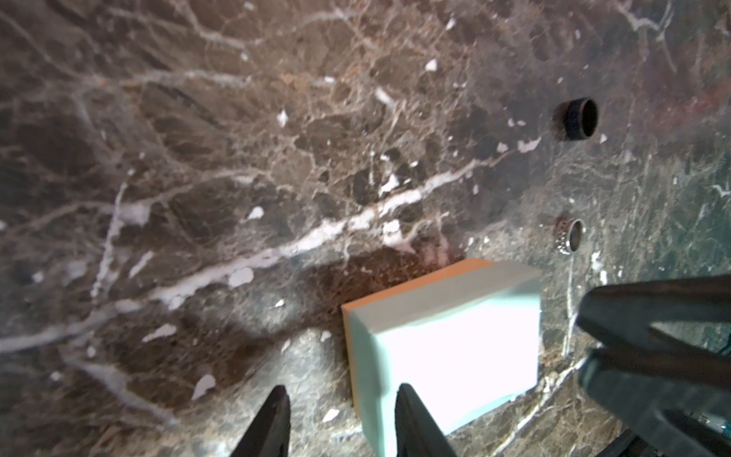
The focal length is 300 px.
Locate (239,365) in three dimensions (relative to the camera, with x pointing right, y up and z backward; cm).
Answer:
(-4.4, -4.5, -10.2)

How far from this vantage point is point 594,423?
0.277 m

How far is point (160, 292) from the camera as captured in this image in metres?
0.086

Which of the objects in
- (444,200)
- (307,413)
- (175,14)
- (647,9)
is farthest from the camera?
(647,9)

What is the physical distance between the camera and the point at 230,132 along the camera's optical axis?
9.1 centimetres

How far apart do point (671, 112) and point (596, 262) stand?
0.491 ft

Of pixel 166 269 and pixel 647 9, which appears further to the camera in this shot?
pixel 647 9

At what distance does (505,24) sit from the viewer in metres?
0.154

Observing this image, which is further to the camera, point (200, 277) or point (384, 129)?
point (384, 129)

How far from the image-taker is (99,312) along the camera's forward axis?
78mm

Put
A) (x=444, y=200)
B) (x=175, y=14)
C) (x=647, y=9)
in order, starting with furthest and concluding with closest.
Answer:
(x=647, y=9) → (x=444, y=200) → (x=175, y=14)

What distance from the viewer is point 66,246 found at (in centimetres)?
7.2

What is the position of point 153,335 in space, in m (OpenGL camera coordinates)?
(-0.065, -0.031, -0.086)

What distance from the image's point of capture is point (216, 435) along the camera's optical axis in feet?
0.328

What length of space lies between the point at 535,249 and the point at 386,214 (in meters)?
0.117

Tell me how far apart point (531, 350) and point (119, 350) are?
151mm

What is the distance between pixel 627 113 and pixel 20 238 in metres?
0.332

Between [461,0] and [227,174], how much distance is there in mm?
124

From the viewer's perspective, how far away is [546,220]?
0.642 feet

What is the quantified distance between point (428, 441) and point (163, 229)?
0.089m

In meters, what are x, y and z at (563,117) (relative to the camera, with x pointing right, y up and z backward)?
(0.118, 0.063, -0.192)

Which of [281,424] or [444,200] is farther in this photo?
[444,200]

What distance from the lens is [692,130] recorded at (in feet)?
1.015
